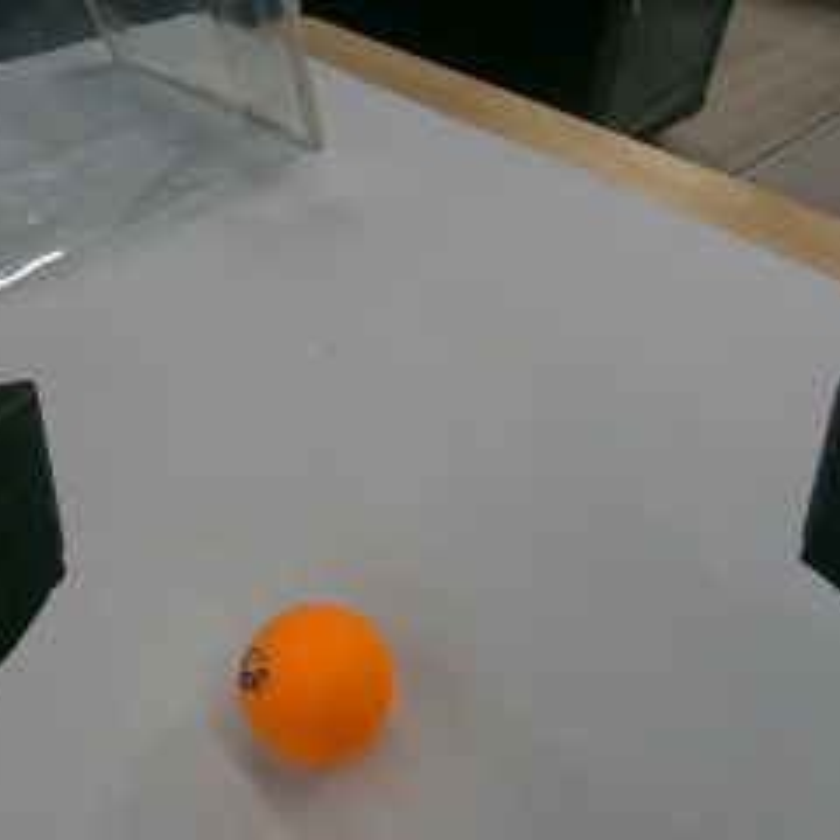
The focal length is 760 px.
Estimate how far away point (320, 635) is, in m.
0.192
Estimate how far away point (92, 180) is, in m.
0.426
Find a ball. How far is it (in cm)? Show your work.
Pixel: (316, 680)
Edges: (316, 603), (316, 764)
Apparent span = 764 − 603 = 161 px
Actual span ≈ 3.9 cm
Depth = focal length × actual span / apparent span = 760 × 3.9 / 161 = 18.4 cm
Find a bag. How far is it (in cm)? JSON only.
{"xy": [12, 141], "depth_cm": 45.6}
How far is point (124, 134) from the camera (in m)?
0.464
